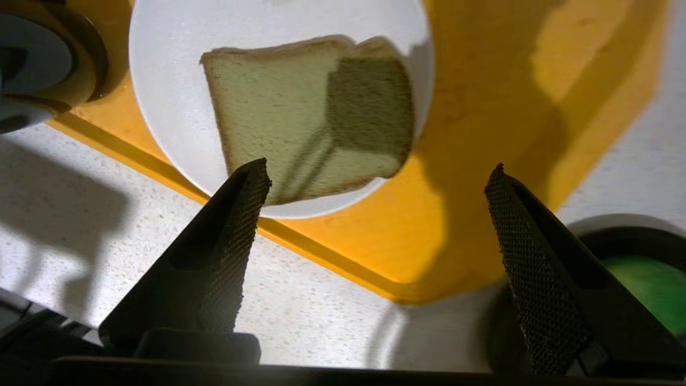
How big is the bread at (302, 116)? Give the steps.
Physical size ≈ 13.5 cm
Edge pixels: (220, 132), (411, 96)
Apparent size = sqrt((411 - 220)^2 + (132 - 96)^2) = 194 px
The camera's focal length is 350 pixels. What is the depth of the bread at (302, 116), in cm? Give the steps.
Distance from the camera = focal length * physical size / apparent size = 350 * 13.5 / 194 = 24.4 cm
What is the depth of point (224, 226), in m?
0.092
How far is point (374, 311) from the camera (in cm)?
31.7
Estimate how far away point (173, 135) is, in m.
0.249
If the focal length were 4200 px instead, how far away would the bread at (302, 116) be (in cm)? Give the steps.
Distance from the camera = focal length * physical size / apparent size = 4200 * 13.5 / 194 = 292.3 cm
